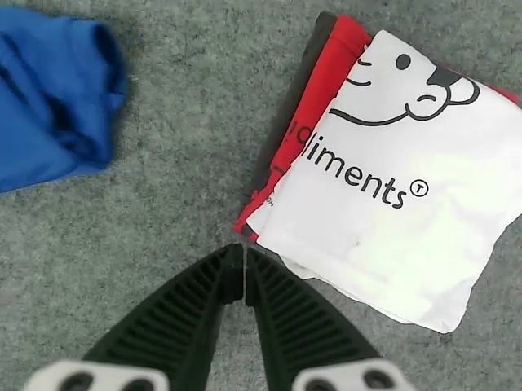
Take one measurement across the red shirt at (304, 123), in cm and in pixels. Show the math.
Real span ≈ 13.9 cm
Opposite edges: (264, 201), (357, 22)
Span in the image = √((357 − 264)² + (201 − 22)²) = 202 px
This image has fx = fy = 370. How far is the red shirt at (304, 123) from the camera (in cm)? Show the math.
Distance = focal length × real span / span in the image = 370 × 13.9 / 202 = 25.5 cm
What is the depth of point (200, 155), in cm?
27.3
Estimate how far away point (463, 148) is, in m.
0.24
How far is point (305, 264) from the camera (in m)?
0.24
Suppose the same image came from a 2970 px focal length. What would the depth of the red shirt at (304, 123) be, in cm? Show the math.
Distance = focal length × real span / span in the image = 2970 × 13.9 / 202 = 204.4 cm
